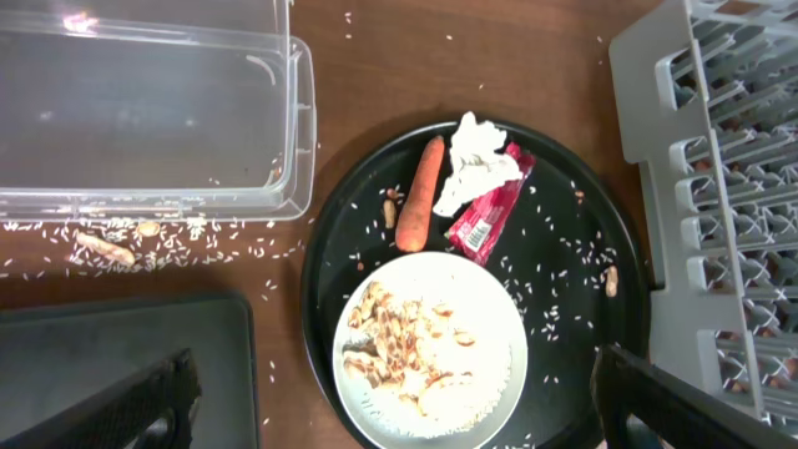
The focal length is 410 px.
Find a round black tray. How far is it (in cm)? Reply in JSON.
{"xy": [552, 422], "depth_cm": 40.7}
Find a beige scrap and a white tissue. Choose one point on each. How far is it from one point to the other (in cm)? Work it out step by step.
Beige scrap: pixel (120, 255), depth ≈ 35.3 cm
White tissue: pixel (483, 168), depth ≈ 40.5 cm
Difference in the image plane ≈ 33.9 cm
Depth difference = 40.5 - 35.3 = 5.2 cm
Straight-line distance = √(difference in the image plane² + depth difference²) = √(33.9² + 5.2²) = 34.3 cm
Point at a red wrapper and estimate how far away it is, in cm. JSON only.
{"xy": [475, 232], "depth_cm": 41.5}
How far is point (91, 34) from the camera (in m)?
0.377
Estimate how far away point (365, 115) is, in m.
0.426
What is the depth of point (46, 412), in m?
0.320
